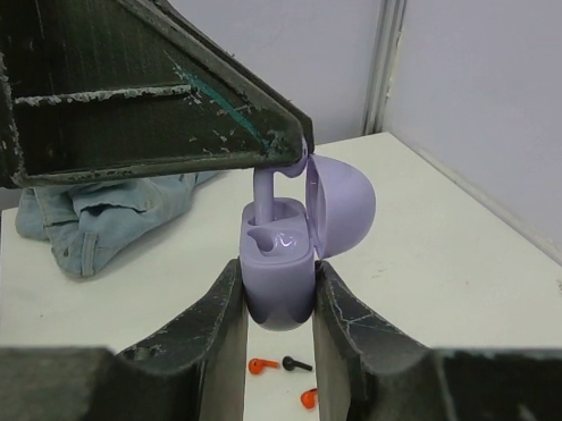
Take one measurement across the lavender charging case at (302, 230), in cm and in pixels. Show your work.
Actual span ≈ 5.2 cm
Endpoints: (274, 329), (325, 156)
Apparent span = √((325 − 274)² + (329 − 156)²) = 180 px
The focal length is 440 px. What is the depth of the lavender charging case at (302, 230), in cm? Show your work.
Distance from the camera = focal length × actual span / apparent span = 440 × 5.2 / 180 = 12.7 cm
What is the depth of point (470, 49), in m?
0.677
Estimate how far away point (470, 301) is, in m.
0.557
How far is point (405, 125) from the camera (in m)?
0.863
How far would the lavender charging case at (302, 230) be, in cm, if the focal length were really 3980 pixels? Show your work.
Distance from the camera = focal length × actual span / apparent span = 3980 × 5.2 / 180 = 115.0 cm
